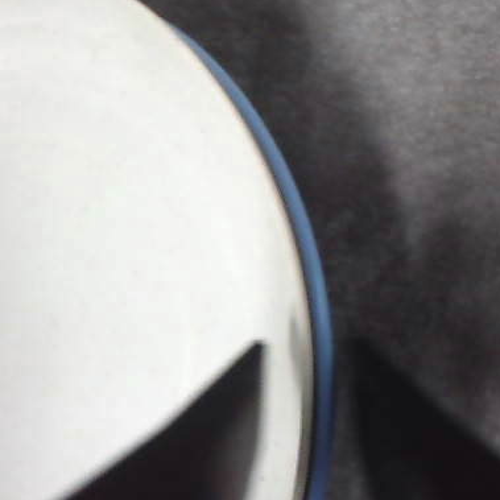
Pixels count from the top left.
* **left or right from the gripper to the white plate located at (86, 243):** left
* **the white plate along-axis offset from fingertips:** 0.040 m
